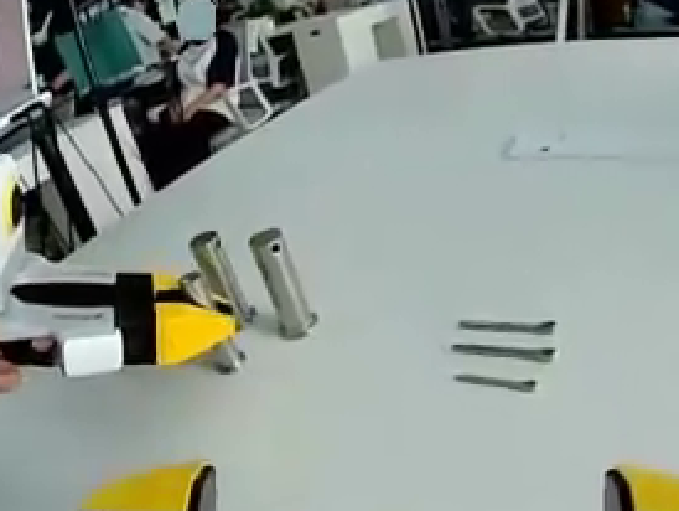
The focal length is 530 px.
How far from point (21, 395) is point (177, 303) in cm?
18.5

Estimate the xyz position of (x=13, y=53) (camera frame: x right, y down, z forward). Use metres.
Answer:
(-0.441, -0.263, 0.563)

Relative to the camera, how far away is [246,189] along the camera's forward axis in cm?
57.1

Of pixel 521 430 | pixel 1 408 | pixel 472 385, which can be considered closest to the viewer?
pixel 521 430

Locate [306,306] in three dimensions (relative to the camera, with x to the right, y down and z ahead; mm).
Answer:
(-20, 30, 309)

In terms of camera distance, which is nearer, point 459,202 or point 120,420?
point 120,420

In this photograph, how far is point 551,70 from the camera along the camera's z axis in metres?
0.72

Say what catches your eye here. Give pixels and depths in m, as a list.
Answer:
- cotter pins [504, 353]: 0.250 m

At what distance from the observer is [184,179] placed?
68.4 cm

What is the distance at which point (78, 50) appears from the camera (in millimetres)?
1588

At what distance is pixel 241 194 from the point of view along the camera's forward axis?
562 mm

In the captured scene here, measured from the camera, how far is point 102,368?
0.23 m

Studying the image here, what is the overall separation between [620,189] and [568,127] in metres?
0.16

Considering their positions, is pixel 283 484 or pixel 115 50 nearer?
pixel 283 484

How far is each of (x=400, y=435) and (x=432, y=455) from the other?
20 millimetres

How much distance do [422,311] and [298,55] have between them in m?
3.58

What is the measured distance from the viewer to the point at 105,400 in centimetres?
30.2

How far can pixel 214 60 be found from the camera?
244.9cm
